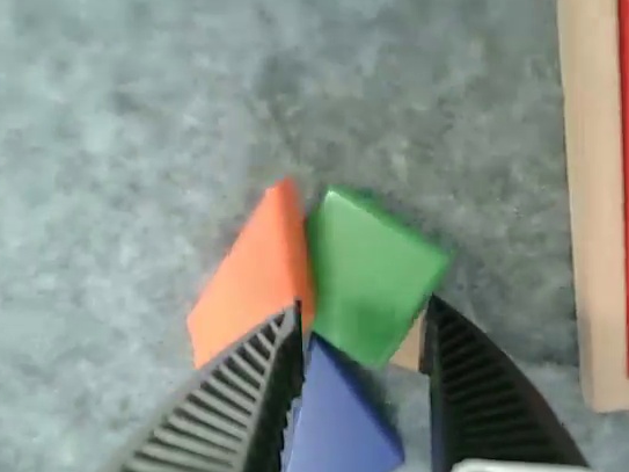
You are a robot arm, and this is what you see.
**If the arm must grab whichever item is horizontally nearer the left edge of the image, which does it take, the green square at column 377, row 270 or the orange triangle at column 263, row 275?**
The orange triangle

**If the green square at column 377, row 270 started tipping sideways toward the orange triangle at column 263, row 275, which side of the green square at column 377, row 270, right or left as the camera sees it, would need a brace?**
Left

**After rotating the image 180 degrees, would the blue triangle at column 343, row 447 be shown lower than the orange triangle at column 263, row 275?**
No

